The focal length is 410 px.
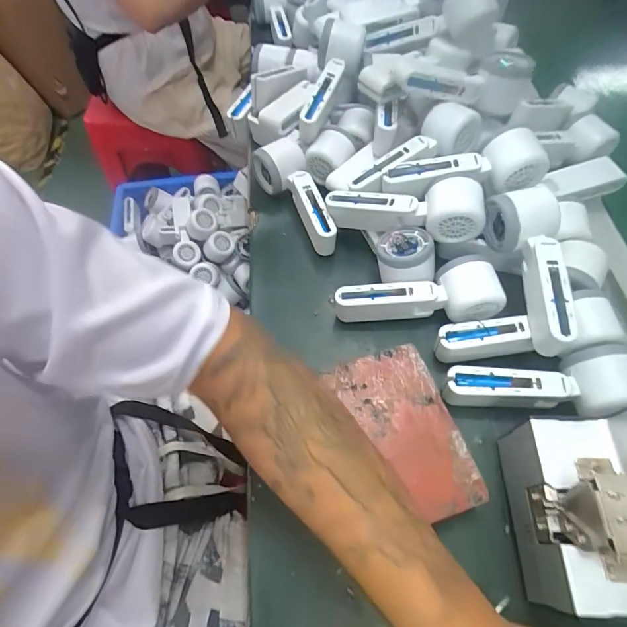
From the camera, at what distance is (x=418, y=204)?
43.0 cm

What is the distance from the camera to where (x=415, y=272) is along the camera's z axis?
0.42 metres

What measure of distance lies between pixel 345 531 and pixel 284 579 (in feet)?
0.43

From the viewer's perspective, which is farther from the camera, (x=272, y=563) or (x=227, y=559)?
(x=227, y=559)

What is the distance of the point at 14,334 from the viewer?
0.694ft

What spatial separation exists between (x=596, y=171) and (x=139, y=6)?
848mm

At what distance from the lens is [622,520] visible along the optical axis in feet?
0.83

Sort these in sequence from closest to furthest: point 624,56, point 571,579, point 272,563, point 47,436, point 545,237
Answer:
point 571,579 → point 47,436 → point 272,563 → point 545,237 → point 624,56

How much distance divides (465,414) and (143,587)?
0.36 meters

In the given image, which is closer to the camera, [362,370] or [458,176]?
[362,370]

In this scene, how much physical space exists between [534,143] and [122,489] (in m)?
0.55

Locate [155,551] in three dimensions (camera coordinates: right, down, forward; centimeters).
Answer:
(-16.2, 24.5, 42.1)

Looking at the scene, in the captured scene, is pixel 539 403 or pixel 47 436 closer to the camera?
pixel 47 436

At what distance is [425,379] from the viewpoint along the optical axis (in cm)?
36.8

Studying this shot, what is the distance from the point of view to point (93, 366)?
0.24 meters

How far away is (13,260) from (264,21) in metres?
0.70

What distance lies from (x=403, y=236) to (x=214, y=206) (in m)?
0.58

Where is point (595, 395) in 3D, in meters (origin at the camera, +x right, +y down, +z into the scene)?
(0.253, 0.073, 0.367)

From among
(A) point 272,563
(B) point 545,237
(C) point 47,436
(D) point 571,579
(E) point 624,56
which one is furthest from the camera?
(E) point 624,56

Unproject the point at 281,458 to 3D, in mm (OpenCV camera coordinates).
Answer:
(-20, 91, 258)

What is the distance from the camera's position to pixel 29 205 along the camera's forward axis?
8.73 inches

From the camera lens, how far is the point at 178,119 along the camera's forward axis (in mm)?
996

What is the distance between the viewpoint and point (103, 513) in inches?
14.56
